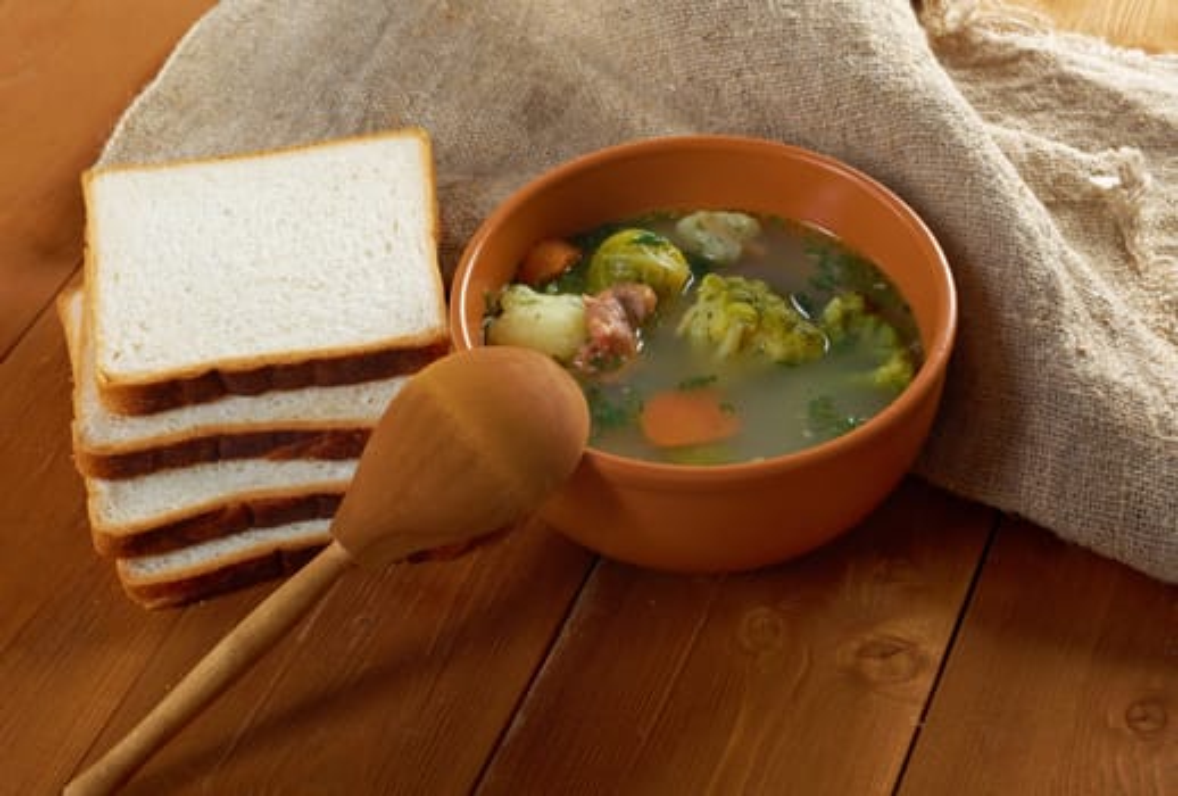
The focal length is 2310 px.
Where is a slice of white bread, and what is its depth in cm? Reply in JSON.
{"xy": [264, 269], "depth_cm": 75.9}
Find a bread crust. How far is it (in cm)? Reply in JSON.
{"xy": [271, 378], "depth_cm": 72.8}
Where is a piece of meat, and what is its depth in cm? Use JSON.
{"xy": [615, 326], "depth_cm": 72.4}
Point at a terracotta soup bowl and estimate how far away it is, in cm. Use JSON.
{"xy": [751, 487], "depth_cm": 66.2}
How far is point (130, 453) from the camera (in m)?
0.715
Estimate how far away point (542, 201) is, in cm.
76.0
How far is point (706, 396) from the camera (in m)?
0.713
